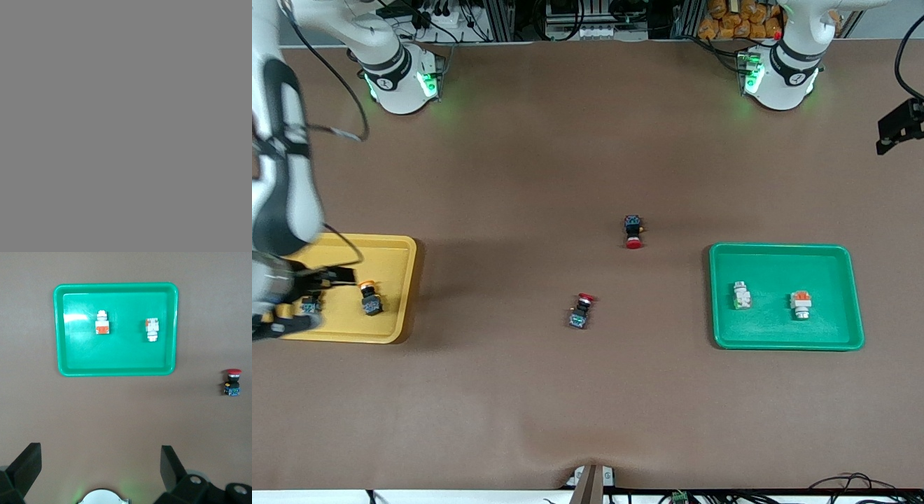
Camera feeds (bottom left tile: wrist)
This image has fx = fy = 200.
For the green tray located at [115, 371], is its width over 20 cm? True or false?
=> True
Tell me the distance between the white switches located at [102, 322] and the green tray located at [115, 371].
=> Approximately 14.5 cm
